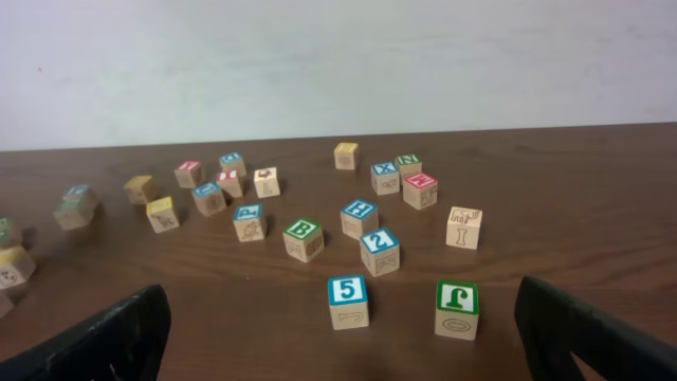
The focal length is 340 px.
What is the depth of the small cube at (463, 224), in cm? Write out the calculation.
Physical span ≈ 3.8 cm
Endpoints: (460, 246), (466, 208)
Span in pixels = √((466 − 460)² + (246 − 208)²) = 38 px
Depth = focal length × physical span / span in pixels = 340 × 3.8 / 38 = 34.0 cm
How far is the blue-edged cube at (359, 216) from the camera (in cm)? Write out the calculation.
Physical span ≈ 4.0 cm
Endpoints: (359, 199), (359, 236)
Span in pixels = 236 − 199 = 37 px
Depth = focal length × physical span / span in pixels = 340 × 4.0 / 37 = 36.8 cm
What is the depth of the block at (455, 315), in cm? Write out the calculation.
Physical span ≈ 4.0 cm
Endpoints: (454, 336), (459, 283)
Span in pixels = √((459 − 454)² + (336 − 283)²) = 53 px
Depth = focal length × physical span / span in pixels = 340 × 4.0 / 53 = 25.7 cm
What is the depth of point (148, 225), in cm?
44.4
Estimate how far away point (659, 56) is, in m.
0.49
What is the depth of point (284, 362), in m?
0.26
